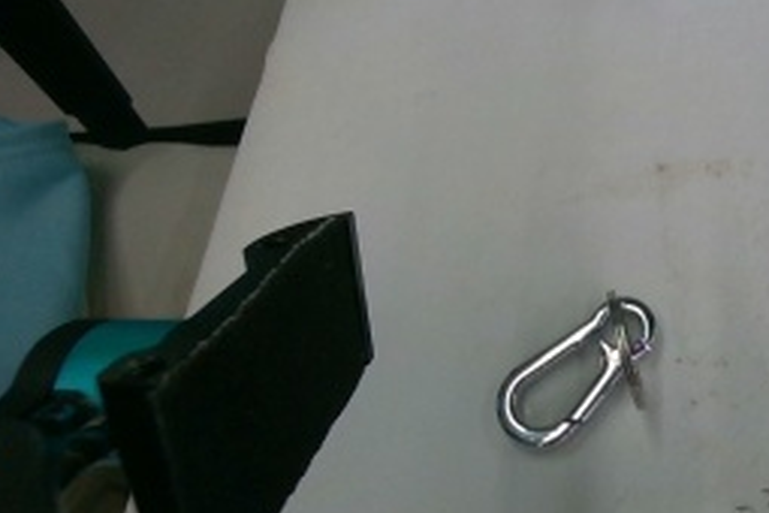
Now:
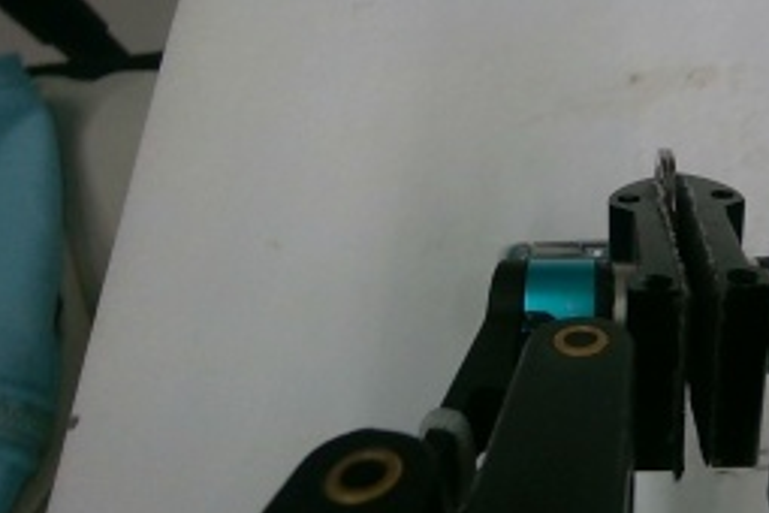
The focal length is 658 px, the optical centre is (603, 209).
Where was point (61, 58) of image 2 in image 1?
[81, 128]
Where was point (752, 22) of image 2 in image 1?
[759, 125]
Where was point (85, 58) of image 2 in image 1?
[104, 130]
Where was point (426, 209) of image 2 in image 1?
[479, 272]
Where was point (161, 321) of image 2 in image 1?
hidden
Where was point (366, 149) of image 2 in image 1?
[425, 217]
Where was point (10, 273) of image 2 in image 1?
[35, 327]
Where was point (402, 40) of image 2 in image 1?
[458, 126]
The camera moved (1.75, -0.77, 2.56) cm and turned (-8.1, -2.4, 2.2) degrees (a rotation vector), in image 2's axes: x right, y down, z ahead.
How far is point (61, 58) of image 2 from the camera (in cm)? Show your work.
In image 1: (81, 128)
Lens distortion: small
Corrected for the turn = (81, 128) rotated by (8.1, 2.4, -2.2) degrees = (108, 55)
Disparity in x = 108 - 61 = 47 px
Pixels from centre = 108 - 603 = -495 px
Depth = (focal length · move right - pixels from centre · move ahead) / disparity = (658 · 1.75 - (-495) · 2.56) / 47 = (1151.5 - (-1267.2)) / 47 = 2418.7 / 47 = 51.5 cm
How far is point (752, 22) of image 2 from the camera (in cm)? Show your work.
In image 1: (759, 125)
Lens distortion: small
Corrected for the turn = (759, 125) rotated by (8.1, 2.4, -2.2) degrees = (788, 20)
Disparity in x = 788 - 752 = 36 px
Pixels from centre = 788 - 603 = 185 px
Depth = (focal length · move right - pixels from centre · move ahead) / disparity = (658 · 1.75 - 185 · 2.56) / 36 = (1151.5 - 473.6) / 36 = 677.9 / 36 = 18.8 cm
